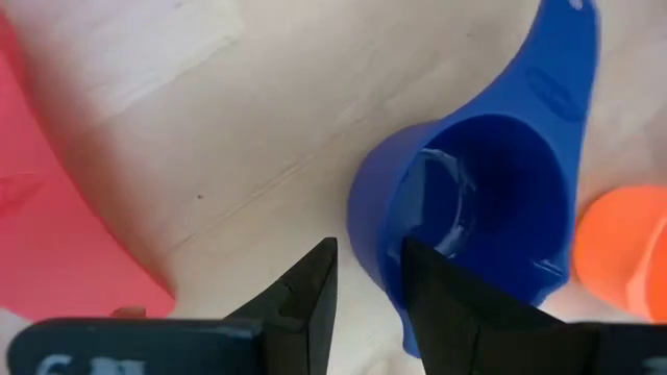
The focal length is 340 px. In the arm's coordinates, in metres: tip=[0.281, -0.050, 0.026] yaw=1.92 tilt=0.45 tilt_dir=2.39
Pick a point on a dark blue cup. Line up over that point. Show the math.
Dark blue cup: at (474, 224)
Where the gripper would land: (367, 249)
Gap right in the picture ≈ 0.063 m
Gap up in the picture ≈ -0.003 m
Picture right, in the arm's axes = (cos(yaw), sin(yaw)) = (cos(1.92), sin(1.92)) = (-0.342, 0.940)
Picture up, in the arm's axes = (-sin(yaw), cos(yaw)) = (-0.940, -0.342)
Move = gap right · picture right + gap up · picture up = 0.063 · (-0.342, 0.940) + (-0.003) · (-0.940, -0.342) = (-0.019, 0.060) m
Target = tip + move = (0.281, -0.050) + (-0.019, 0.060) = (0.262, 0.010) m
Distance to move = √((-0.019)² + 0.060²) = 0.063 m
Lined up to begin with (within 0.02 m)? 0.063 ≥ 0.02, so no
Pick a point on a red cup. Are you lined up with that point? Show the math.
Red cup: at (52, 240)
Where the gripper would land: (367, 249)
Gap right in the picture ≈ -0.086 m
Gap up in the picture ≈ 0.010 m
Picture right, in the arm's axes = (cos(yaw), sin(yaw)) = (cos(1.92), sin(1.92)) = (-0.342, 0.940)
Picture up, in the arm's axes = (-sin(yaw), cos(yaw)) = (-0.940, -0.342)
Move = gap right · picture right + gap up · picture up = -0.086 · (-0.342, 0.940) + 0.010 · (-0.940, -0.342) = (0.020, -0.084) m
Target = tip + move = (0.281, -0.050) + (0.020, -0.084) = (0.301, -0.134) m
Distance to move = √(0.020² + (-0.084)²) = 0.086 m
Lined up (within 0.02 m)? 0.086 ≥ 0.02, so no
